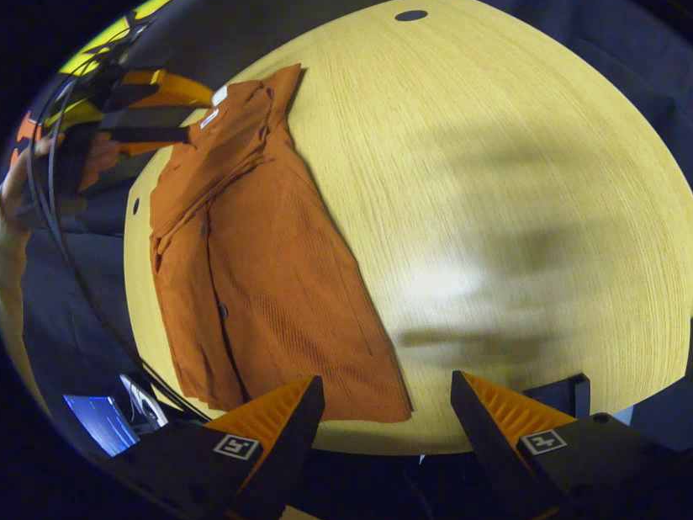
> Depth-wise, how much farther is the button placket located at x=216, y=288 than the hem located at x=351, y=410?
111mm
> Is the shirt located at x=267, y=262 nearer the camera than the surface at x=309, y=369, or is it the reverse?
the surface at x=309, y=369
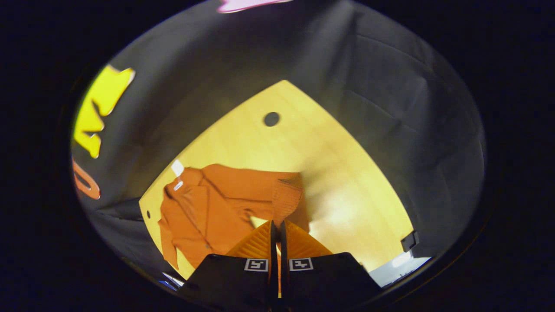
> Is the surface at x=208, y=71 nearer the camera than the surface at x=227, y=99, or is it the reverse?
the surface at x=208, y=71
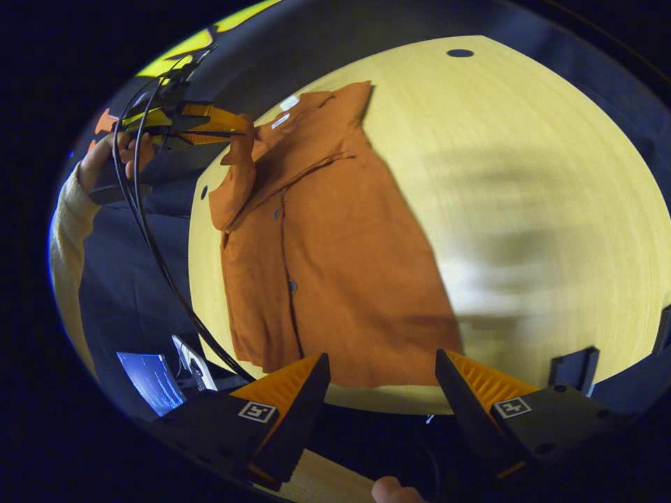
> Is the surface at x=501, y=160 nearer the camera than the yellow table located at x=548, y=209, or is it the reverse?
the yellow table located at x=548, y=209
